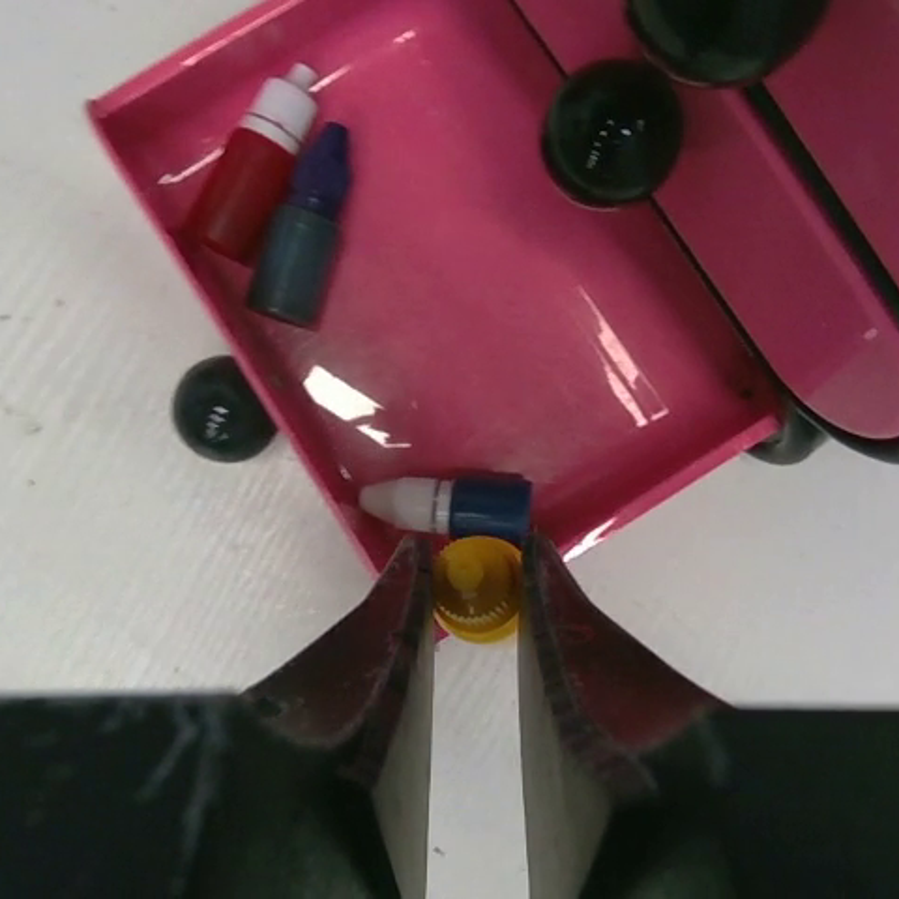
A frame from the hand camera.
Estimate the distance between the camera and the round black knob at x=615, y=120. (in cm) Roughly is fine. 16 cm.
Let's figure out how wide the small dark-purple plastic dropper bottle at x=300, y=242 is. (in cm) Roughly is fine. 2 cm.
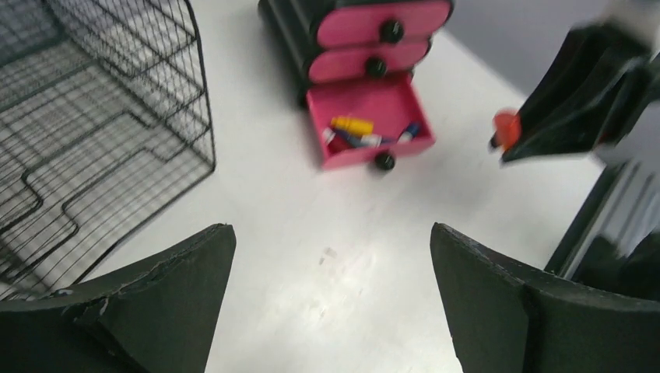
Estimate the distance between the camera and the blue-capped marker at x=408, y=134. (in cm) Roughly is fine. 50 cm.
